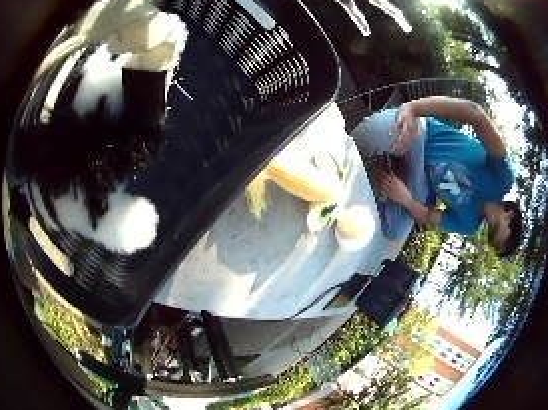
Guess how far point (x=228, y=205) is from the lens.
(A) 9.7 centimeters (B) 6.7 centimeters
A

Say whether point (x=274, y=295) is located less than 86 centimeters from the camera that shot this.
(A) No (B) Yes
B

Point (x=293, y=172) is how far from the camera?
(A) 14.0 centimeters (B) 22.5 centimeters
B

Estimate, in the real 3D scene, the distance from point (x=196, y=219) to point (x=182, y=257). Use cm.
2.9 centimeters.

